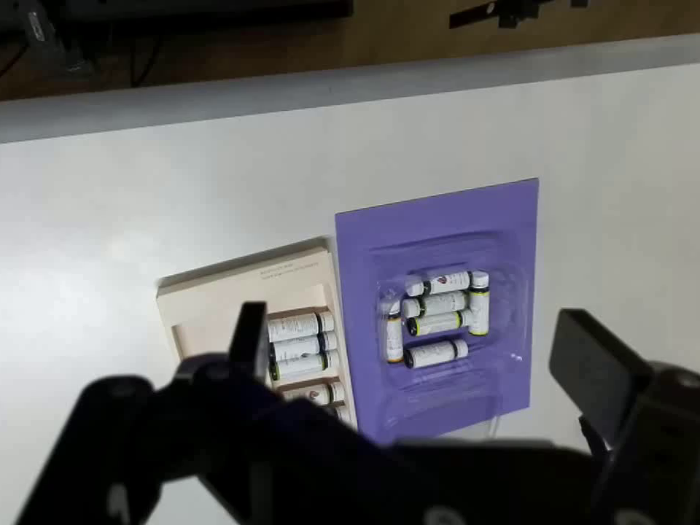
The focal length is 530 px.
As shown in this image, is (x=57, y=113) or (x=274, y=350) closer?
(x=57, y=113)

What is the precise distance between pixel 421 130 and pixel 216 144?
220 mm

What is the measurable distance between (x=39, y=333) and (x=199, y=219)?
0.192 m

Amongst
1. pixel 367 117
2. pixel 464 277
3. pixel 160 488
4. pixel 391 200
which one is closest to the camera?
pixel 160 488

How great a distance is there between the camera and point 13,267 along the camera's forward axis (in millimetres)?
481

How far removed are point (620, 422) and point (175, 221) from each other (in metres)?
0.462

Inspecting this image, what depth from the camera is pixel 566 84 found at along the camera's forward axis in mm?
636

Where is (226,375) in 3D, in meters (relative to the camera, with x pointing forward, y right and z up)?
(0.113, -0.026, -0.024)

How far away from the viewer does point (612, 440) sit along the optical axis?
13.5 cm

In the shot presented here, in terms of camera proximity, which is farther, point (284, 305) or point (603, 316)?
point (603, 316)

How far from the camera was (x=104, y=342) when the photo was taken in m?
0.531

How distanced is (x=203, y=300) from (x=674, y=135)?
0.624 m

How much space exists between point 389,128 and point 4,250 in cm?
39.5

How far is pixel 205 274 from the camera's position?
0.546 metres

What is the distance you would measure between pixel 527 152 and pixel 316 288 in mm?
296

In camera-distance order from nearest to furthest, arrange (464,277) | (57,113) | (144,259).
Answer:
(57,113), (144,259), (464,277)

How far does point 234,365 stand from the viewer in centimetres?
11.7

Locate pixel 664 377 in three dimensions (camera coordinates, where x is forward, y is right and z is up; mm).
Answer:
(123, 69, -25)

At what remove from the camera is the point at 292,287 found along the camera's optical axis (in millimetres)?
568

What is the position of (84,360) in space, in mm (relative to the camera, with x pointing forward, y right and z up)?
(529, -271, -100)

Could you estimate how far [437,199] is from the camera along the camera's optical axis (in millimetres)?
619

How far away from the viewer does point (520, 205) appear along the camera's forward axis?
2.170 ft
